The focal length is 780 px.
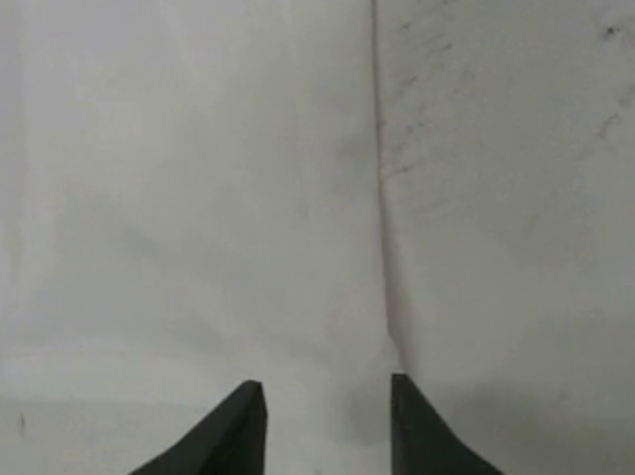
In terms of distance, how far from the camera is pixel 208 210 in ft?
0.723

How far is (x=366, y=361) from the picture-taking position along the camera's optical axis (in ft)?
0.634

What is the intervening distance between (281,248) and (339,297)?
2.1cm

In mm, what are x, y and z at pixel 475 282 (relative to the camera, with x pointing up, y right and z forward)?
(-10, 36, 174)

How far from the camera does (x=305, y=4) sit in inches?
7.68

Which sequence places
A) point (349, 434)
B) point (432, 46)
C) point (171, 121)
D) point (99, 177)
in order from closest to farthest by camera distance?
point (432, 46)
point (349, 434)
point (171, 121)
point (99, 177)

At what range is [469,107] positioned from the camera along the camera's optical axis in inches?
6.74

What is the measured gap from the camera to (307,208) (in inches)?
7.88

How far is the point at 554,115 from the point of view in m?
0.160

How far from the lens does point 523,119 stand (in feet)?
0.539

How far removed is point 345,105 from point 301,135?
0.015m

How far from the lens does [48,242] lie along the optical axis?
0.265 m

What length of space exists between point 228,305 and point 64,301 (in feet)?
0.244

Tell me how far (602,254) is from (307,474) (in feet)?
0.329

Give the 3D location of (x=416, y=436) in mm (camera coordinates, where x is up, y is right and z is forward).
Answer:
(-30, 15, 114)

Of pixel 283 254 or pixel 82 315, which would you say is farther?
pixel 82 315

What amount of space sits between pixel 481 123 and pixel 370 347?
6.1 cm

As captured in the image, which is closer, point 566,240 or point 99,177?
point 566,240

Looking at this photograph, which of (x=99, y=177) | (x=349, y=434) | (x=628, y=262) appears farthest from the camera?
(x=99, y=177)

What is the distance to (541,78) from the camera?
0.161 m

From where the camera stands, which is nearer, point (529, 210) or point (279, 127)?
point (529, 210)

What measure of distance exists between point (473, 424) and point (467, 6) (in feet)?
0.305

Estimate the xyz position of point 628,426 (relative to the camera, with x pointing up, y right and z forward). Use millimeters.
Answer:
(-39, 64, 156)
